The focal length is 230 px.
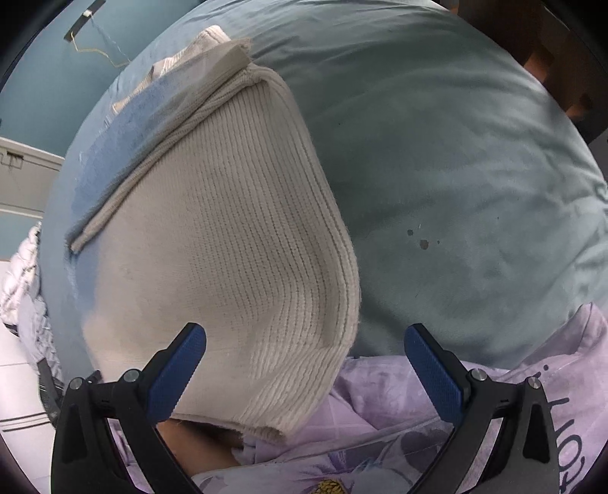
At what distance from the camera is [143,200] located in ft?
0.649

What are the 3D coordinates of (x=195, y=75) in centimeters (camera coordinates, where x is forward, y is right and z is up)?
(19.2, -13.0, 22.4)

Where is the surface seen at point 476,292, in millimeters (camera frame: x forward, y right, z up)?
(132, 124, -23)

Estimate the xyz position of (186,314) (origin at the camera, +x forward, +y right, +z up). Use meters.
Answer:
(0.173, -0.097, -0.045)

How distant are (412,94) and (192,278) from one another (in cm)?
23.9

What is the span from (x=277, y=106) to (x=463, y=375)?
0.651 feet

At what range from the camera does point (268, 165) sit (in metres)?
0.152

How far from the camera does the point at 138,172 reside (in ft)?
0.675

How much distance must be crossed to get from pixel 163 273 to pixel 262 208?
0.112 meters

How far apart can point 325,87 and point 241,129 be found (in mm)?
82

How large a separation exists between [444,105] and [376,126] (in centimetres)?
7.0

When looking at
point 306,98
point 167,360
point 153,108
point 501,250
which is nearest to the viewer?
point 167,360

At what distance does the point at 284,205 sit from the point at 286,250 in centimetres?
3.0

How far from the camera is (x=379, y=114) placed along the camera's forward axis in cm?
15.2

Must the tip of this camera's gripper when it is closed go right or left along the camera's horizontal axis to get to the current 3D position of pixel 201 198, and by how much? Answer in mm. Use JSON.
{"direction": "left", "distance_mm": 83}

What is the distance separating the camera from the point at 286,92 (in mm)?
148

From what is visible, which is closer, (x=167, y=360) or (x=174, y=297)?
(x=167, y=360)

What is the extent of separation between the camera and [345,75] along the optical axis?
0.504 ft

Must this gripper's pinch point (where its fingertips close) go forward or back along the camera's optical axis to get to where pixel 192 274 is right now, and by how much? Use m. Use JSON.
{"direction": "forward", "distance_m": 0.043}

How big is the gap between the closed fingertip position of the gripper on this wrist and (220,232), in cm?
9.1

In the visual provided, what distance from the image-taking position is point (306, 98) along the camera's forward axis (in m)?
0.166

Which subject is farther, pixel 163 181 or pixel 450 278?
pixel 163 181

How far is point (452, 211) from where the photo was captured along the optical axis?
0.459 ft

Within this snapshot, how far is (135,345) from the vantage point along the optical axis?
193mm

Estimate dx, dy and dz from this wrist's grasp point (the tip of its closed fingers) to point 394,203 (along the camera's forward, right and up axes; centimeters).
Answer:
(2.5, 6.4, 7.7)

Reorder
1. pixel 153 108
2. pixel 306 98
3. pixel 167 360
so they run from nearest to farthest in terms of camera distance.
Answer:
pixel 167 360 → pixel 306 98 → pixel 153 108

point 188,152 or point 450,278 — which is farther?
point 188,152
